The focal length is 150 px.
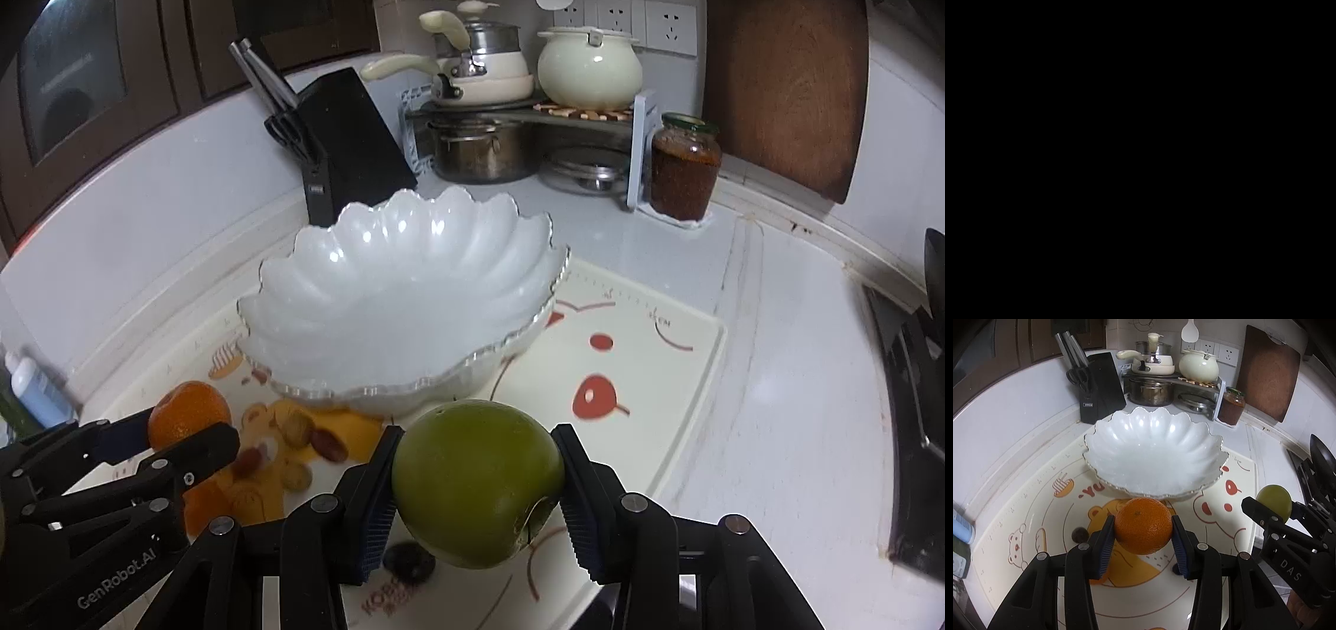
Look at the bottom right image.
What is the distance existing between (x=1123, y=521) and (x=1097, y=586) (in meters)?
0.149

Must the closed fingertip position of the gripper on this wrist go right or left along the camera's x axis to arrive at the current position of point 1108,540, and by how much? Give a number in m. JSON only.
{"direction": "left", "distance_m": 0.022}

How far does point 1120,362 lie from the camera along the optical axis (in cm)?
44.0

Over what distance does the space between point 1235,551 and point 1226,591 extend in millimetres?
75

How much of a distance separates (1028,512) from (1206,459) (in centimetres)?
39.9

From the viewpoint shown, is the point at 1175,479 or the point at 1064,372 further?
the point at 1064,372

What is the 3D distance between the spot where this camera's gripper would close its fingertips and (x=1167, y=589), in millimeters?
128

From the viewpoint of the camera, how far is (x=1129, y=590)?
164 millimetres

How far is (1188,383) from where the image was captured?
0.416m

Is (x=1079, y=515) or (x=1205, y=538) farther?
(x=1079, y=515)

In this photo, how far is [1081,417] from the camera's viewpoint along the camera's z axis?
1.435 ft

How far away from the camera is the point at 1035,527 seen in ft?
0.704

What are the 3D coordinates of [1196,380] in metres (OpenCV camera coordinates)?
(0.199, -0.377, 0.428)

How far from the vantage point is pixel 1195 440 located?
0.338m

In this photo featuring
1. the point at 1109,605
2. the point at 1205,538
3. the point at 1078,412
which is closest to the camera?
the point at 1109,605

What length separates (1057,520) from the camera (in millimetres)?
229

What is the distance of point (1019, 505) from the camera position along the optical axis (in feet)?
0.785

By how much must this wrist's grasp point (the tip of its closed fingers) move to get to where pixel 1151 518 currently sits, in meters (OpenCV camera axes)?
(0.007, -0.009, -0.033)

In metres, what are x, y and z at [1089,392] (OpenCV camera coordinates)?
(-0.159, -0.264, 0.358)

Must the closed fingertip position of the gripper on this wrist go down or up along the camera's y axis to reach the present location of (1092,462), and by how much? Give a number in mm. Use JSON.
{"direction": "up", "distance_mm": 69}

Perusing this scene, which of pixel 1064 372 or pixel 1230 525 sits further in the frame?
pixel 1064 372

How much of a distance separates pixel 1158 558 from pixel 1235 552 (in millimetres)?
136

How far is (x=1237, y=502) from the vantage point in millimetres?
259

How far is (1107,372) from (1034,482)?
0.366 metres

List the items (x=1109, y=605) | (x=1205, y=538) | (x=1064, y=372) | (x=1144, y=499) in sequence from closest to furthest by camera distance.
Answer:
(x=1144, y=499) → (x=1109, y=605) → (x=1205, y=538) → (x=1064, y=372)

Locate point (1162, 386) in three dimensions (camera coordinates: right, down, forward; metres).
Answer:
(0.073, -0.361, 0.470)

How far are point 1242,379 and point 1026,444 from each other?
82.9 cm
